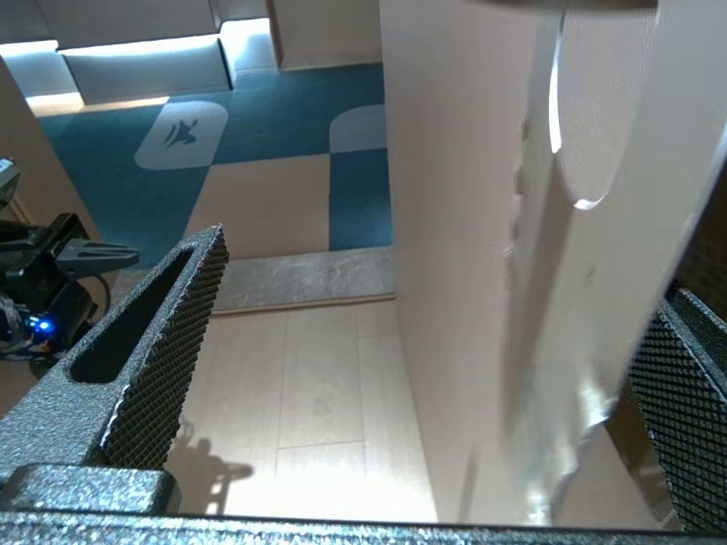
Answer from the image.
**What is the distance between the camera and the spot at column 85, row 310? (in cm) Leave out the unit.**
57.0

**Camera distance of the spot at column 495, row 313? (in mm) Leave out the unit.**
364

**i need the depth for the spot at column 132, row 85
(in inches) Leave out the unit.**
120.9

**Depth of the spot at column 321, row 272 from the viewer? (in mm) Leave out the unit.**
1592

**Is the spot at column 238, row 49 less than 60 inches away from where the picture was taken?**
No

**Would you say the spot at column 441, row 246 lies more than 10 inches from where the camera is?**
Yes

